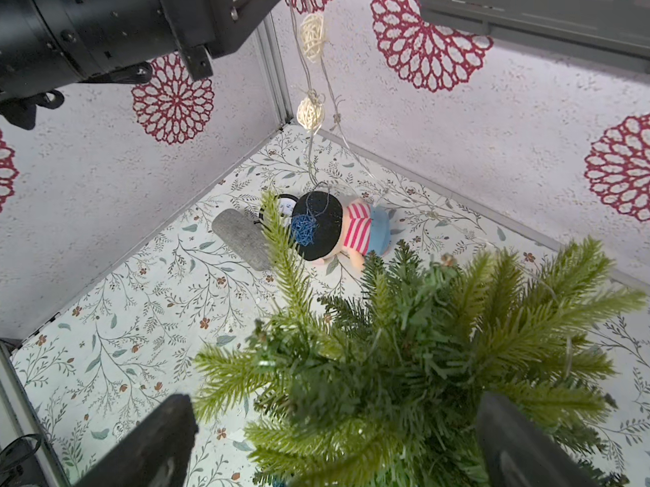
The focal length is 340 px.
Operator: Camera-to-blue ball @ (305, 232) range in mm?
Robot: 558 mm.
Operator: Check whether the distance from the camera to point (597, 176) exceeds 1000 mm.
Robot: No.
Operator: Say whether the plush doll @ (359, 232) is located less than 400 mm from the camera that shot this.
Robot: No.
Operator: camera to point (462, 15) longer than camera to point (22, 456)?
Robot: No.
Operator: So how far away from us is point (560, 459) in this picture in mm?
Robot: 70 mm.
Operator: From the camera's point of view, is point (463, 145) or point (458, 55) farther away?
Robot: Point (463, 145).
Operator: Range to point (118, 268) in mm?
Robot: 681 mm.
